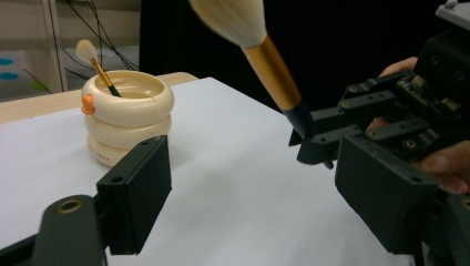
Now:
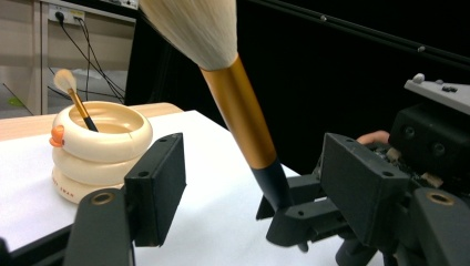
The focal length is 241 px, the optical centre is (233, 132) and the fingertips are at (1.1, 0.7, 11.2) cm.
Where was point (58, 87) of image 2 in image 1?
[80, 58]
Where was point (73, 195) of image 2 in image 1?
[108, 159]
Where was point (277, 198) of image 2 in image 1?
[304, 129]
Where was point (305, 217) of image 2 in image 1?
[326, 142]
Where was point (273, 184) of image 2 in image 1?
[300, 119]
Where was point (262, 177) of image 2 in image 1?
[291, 116]
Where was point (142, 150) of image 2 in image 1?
[165, 114]
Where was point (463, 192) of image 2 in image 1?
out of view
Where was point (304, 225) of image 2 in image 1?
[326, 148]
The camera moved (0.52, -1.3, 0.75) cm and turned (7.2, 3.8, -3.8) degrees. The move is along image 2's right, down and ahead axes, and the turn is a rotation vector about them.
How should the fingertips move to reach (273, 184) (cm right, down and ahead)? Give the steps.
In image 1: (300, 119)
Lens distortion: small
With the camera's turn undone = (300, 119) rotated by (-7.2, -3.8, 3.8) degrees = (283, 153)
Parallax in y = 153 - 184 = -31 px
Pixels from centre = 153 - 132 = 21 px
Depth = (focal length * move down - pixels from centre * move ahead) / parallax = (241 * (-1.3) - 21 * 0.75) / (-31) = (-313.3 - 15.75) / (-31) = -329.05 / (-31) = 10.6 cm
Right of the camera = (x - centre x) * depth / focal length = (273 - 233) * 10.6 / 241 = 1.8 cm
Down from the camera = (y - centre y) * depth / focal length = (184 - 132) * 10.6 / 241 = 2.3 cm
From the fingertips = (right, down, depth) - fingertips = (1.8, 2.3, 10.6) - (1.1, 0.7, 11.2) = (0.7, 1.6, -0.6) cm
If I closed now, would that point be between the fingertips? maybe
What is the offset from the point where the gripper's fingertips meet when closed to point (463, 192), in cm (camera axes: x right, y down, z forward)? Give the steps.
In image 1: out of view, so can't triangulate
Estimated depth: about 14.2 cm
Right of the camera: about 13.7 cm
Down from the camera: about 3.6 cm
From the fingertips = (right, down, depth) - fingertips = (13.7, 3.6, 14.2) - (1.1, 0.7, 11.2) = (12.6, 2.9, 3.0) cm
If I closed now, would that point be between the fingertips? no
